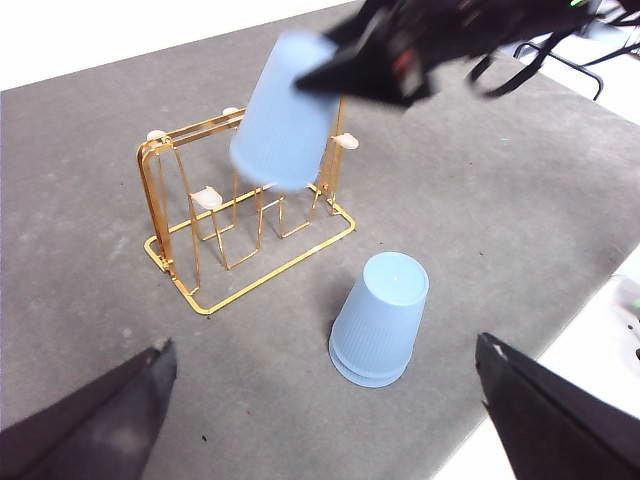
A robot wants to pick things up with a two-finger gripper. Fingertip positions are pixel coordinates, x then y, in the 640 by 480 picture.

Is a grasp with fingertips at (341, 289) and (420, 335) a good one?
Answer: Yes

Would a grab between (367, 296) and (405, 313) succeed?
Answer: No

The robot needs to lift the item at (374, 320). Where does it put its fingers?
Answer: [[342, 287], [431, 323]]

